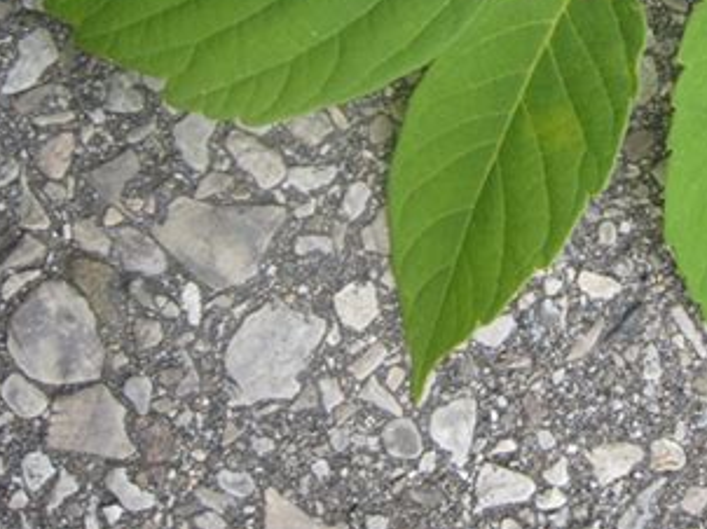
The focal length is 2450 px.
the white stone at (218, 239) distance from lens (centimeters): 37.0
the spot at pixel (275, 179) ↔ the white stone at (218, 239) distance (centimeters): 1.3
the spot at pixel (80, 174) camera range (centimeters): 36.5
the spot at pixel (548, 22) depth (centimeters): 36.5
